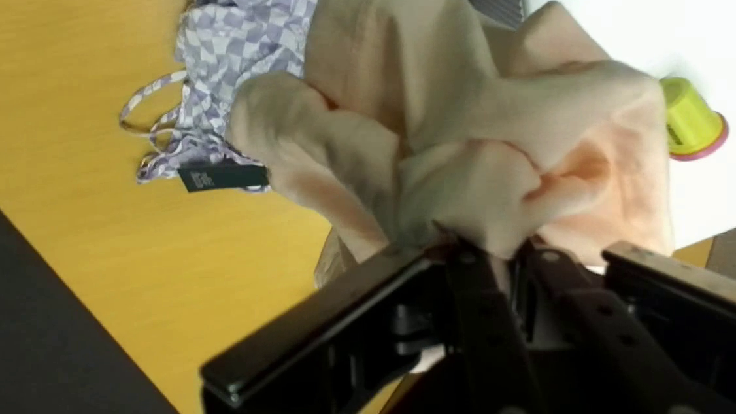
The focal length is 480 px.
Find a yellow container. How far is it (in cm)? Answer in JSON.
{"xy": [697, 125], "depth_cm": 36.8}
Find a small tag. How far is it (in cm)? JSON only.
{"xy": [223, 174], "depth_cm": 51.7}
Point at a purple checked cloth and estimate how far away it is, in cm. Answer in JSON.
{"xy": [244, 23], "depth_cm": 37.8}
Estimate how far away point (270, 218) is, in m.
0.583
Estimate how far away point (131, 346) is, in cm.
66.1
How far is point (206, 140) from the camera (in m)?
0.493
